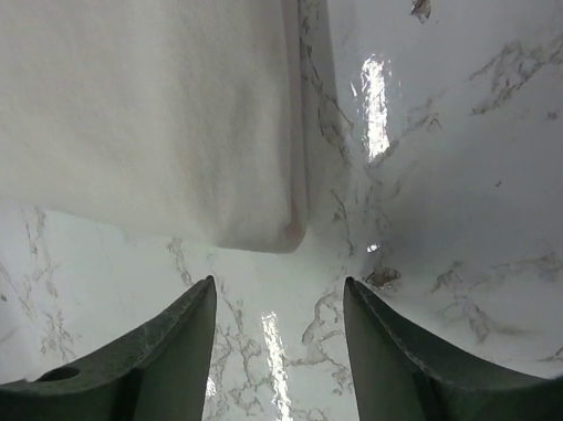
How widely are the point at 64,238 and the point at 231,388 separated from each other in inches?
5.29

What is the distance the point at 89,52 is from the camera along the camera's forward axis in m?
0.14

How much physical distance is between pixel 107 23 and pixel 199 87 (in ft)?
0.12

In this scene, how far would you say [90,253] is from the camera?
24.8cm

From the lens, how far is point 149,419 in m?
0.07

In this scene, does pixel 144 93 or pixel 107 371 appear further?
pixel 144 93

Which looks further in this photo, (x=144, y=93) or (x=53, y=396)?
(x=144, y=93)

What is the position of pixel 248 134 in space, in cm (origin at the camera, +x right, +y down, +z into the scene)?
(-1.0, -2.3, 13.1)

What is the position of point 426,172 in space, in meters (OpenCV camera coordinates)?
(0.042, -0.011, 0.127)

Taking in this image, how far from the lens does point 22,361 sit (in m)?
0.39

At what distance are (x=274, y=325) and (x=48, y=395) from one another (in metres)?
0.15

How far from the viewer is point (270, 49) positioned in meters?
0.12

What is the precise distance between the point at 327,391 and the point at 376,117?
11.9 centimetres

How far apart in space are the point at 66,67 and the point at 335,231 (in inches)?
4.07

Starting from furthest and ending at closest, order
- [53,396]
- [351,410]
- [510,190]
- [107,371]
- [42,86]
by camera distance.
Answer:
[351,410] > [42,86] > [510,190] > [107,371] > [53,396]

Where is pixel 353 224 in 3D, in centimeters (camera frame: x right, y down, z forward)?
(2.4, 0.5, 14.6)

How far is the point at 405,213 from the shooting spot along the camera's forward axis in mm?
135

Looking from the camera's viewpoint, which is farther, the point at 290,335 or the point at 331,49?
the point at 290,335

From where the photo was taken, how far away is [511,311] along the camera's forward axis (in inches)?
5.00

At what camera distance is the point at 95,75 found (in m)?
0.14

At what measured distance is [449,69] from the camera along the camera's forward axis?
114mm

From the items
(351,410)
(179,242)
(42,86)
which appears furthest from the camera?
(179,242)

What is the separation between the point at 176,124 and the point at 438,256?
0.294 ft
